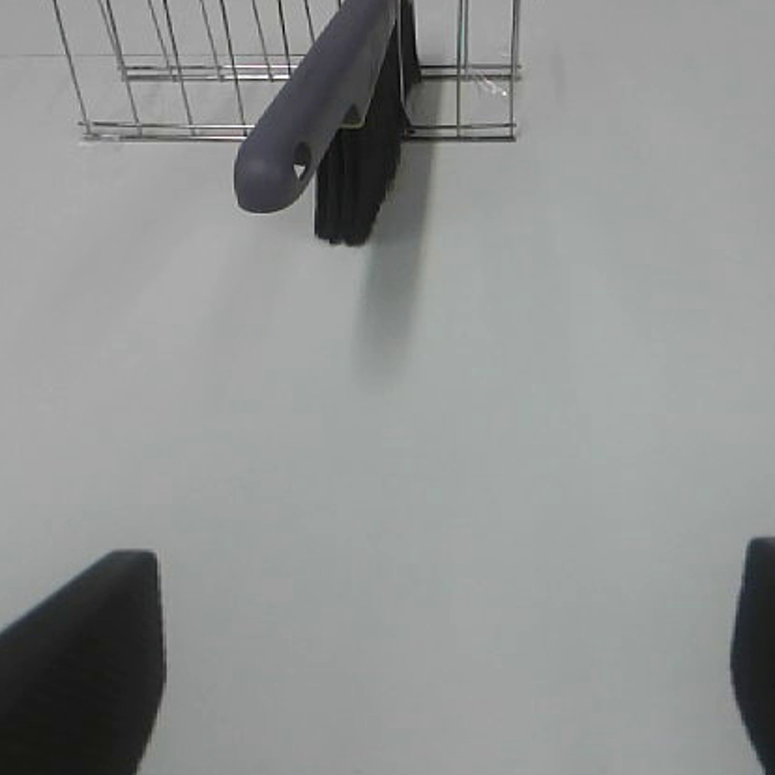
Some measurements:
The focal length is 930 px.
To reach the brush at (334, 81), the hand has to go left.
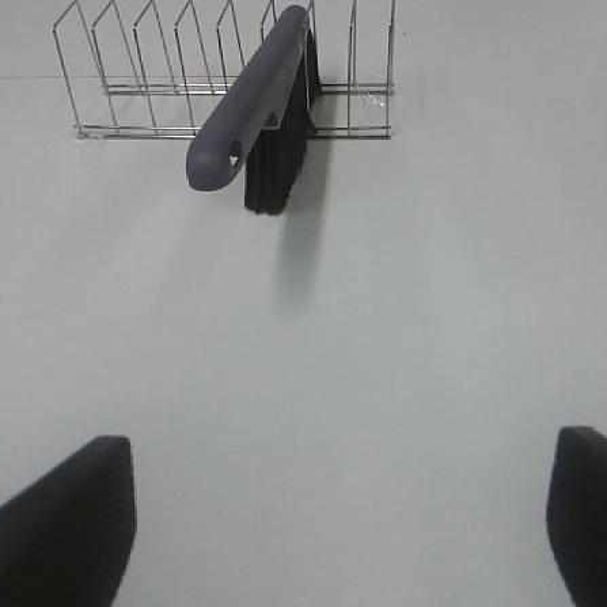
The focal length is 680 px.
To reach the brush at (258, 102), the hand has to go left.
